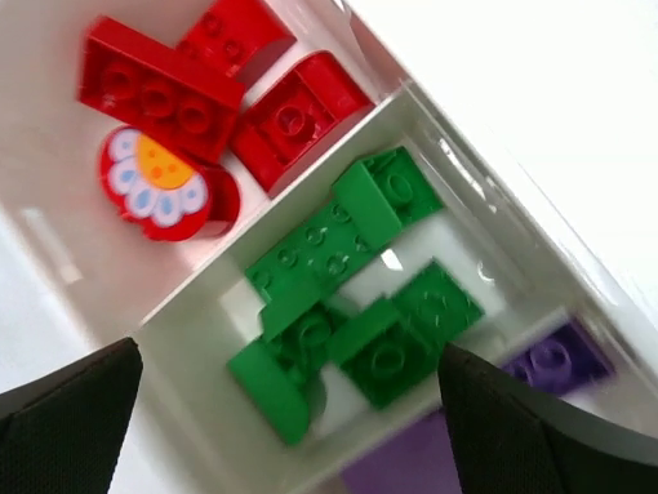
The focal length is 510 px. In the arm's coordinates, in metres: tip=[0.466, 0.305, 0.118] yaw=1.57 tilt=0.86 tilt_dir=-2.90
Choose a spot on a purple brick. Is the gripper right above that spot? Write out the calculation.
Purple brick: at (564, 363)
Where the gripper would land: (335, 326)
Offset right in the picture ≈ 0.087 m
Offset up in the picture ≈ -0.009 m
Picture right, in the arm's axes = (cos(yaw), sin(yaw)) = (cos(1.57), sin(1.57)) = (0.001, 1.000)
Picture up, in the arm's axes = (-sin(yaw), cos(yaw)) = (-1.000, 0.001)
Move = offset right × picture right + offset up × picture up = 0.087 × (0.001, 1.000) + (-0.009) × (-1.000, 0.001) = (0.009, 0.087) m
New position = tip + move = (0.466, 0.305) + (0.009, 0.087) = (0.475, 0.392) m
Length of the move = √(0.009² + 0.087²) = 0.087 m
Lined up (within 0.02 m)? 0.087 ≥ 0.02, so no
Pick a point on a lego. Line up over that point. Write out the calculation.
Lego: at (143, 83)
Where the gripper would land: (335, 326)
Offset right in the picture ≈ -0.078 m
Offset up in the picture ≈ 0.101 m
Picture right, in the arm's axes = (cos(yaw), sin(yaw)) = (cos(1.57), sin(1.57)) = (0.001, 1.000)
Picture up, in the arm's axes = (-sin(yaw), cos(yaw)) = (-1.000, 0.001)
Move = offset right × picture right + offset up × picture up = -0.078 × (0.001, 1.000) + 0.101 × (-1.000, 0.001) = (-0.101, -0.078) m
New position = tip + move = (0.466, 0.305) + (-0.101, -0.078) = (0.365, 0.227) m
Length of the move = √((-0.101)² + (-0.078)²) = 0.128 m
Lined up before the move (within 0.02 m)? 0.128 ≥ 0.02, so no
